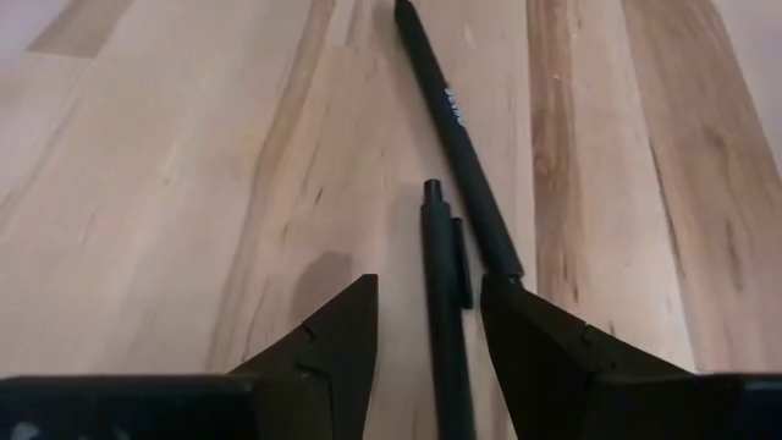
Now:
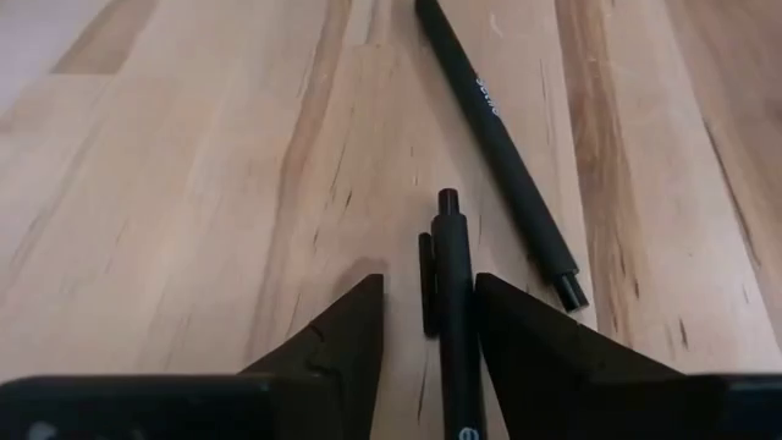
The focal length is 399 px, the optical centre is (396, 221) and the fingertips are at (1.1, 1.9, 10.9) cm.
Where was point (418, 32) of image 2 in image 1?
[396, 38]
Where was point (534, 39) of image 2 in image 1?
[504, 54]
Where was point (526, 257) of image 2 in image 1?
[478, 258]
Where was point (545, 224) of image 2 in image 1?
[498, 229]
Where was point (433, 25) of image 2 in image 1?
[410, 33]
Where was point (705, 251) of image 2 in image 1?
[639, 261]
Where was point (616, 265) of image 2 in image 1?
[559, 271]
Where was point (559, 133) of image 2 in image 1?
[519, 145]
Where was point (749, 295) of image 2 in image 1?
[672, 301]
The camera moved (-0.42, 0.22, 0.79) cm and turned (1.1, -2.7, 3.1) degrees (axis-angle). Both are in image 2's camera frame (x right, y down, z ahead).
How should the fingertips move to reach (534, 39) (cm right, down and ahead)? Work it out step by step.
In image 1: (504, 54)
Lens distortion: small
With the camera's turn undone = (504, 54) rotated by (-1.1, 2.7, -3.1) degrees = (514, 55)
Parallax in x = 514 - 534 = -20 px
Pixels from centre = 514 - 396 = 118 px
Depth = (focal length * move right - pixels from centre * move ahead) / parallax = (399 * (-0.42) - 118 * 0.79) / (-20) = (-167.58 - 93.22) / (-20) = -260.8 / (-20) = 13.0 cm
Right of the camera = (x - centre x) * depth / focal length = (534 - 396) * 13.0 / 399 = 4.5 cm
Down from the camera = (y - centre y) * depth / focal length = (39 - 221) * 13.0 / 399 = -5.9 cm
From the fingertips = (right, down, depth) - fingertips = (4.5, -5.9, 13.0) - (1.1, 1.9, 10.9) = (3.4, -7.8, 2.1) cm
Between the fingers? no
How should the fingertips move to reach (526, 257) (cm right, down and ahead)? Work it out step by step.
In image 1: (478, 258)
Lens distortion: small
With the camera's turn undone = (478, 258) rotated by (-1.1, 2.7, -3.1) degrees = (500, 261)
Parallax in x = 500 - 526 = -26 px
Pixels from centre = 500 - 396 = 104 px
Depth = (focal length * move right - pixels from centre * move ahead) / parallax = (399 * (-0.42) - 104 * 0.79) / (-26) = (-167.58 - 82.16) / (-26) = -249.74 / (-26) = 9.6 cm
Right of the camera = (x - centre x) * depth / focal length = (526 - 396) * 9.6 / 399 = 3.1 cm
Down from the camera = (y - centre y) * depth / focal length = (257 - 221) * 9.6 / 399 = 0.9 cm
From the fingertips = (right, down, depth) - fingertips = (3.1, 0.9, 9.6) - (1.1, 1.9, 10.9) = (2.0, -1.0, -1.3) cm
Between the fingers? maybe
